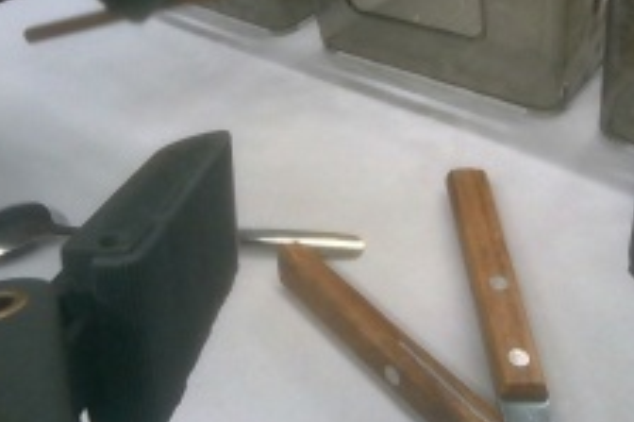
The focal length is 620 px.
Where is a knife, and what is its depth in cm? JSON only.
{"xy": [465, 417], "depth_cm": 15.9}
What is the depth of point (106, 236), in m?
0.066
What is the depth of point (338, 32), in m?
0.341
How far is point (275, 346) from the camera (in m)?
0.201
